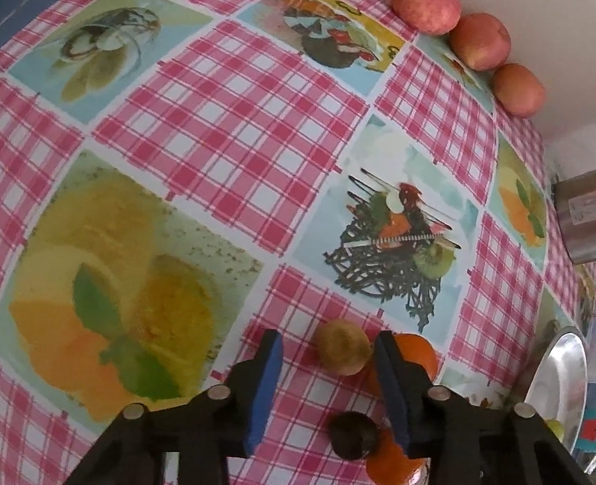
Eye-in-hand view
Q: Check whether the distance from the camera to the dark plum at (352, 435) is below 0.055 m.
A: no
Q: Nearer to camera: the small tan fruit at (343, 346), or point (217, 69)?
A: The closer one is the small tan fruit at (343, 346).
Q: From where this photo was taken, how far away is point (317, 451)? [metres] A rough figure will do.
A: Around 0.12 m.
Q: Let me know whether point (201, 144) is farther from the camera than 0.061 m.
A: yes
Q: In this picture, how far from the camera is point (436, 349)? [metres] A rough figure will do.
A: I'd estimate 0.16 m.
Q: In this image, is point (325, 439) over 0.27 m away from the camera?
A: no
